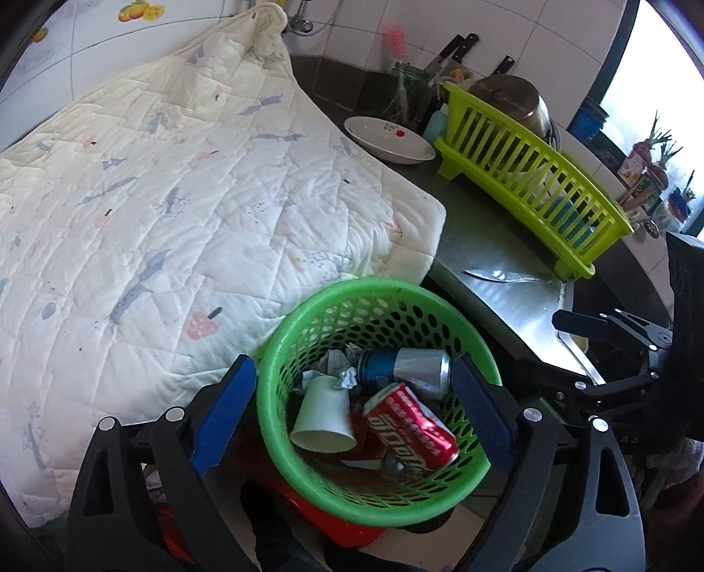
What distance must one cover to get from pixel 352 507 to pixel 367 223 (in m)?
0.29

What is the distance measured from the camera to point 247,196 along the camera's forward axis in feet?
0.94

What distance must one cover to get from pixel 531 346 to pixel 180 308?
38.5 centimetres

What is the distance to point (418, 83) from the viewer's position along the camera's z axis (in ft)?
1.72

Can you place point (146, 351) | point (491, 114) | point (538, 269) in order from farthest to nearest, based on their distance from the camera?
point (538, 269), point (491, 114), point (146, 351)

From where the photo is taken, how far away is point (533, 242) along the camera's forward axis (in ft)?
1.46

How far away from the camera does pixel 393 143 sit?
19.77 inches

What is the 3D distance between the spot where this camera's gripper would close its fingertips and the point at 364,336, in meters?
0.27

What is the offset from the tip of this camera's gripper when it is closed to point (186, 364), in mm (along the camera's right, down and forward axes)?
(-132, 28, 46)

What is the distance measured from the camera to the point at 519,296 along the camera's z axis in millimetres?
333

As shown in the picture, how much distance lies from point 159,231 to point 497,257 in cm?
44.4

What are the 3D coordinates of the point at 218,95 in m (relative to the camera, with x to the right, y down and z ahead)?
(-0.247, -0.344, 0.360)

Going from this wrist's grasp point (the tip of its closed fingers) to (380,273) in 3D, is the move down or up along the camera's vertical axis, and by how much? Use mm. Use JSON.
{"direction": "up", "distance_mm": 48}

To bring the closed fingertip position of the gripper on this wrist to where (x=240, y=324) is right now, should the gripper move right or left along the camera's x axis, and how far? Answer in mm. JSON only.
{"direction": "left", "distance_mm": 94}

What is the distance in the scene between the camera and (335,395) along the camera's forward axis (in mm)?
299

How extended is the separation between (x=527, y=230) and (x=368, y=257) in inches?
14.90

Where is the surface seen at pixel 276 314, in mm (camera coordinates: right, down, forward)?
(-71, 27, 239)

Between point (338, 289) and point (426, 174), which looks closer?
point (338, 289)

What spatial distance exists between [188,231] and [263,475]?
39.1 centimetres

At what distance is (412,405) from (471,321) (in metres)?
0.14

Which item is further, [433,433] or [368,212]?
[368,212]

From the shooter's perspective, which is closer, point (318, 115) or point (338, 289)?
point (338, 289)

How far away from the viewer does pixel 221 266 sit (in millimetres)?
226

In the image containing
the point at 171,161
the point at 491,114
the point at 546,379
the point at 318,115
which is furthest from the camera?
the point at 318,115

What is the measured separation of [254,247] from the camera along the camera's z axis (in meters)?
0.25

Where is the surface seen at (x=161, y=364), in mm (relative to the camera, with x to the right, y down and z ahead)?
(-149, 62, 165)

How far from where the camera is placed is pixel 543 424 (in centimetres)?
6.1
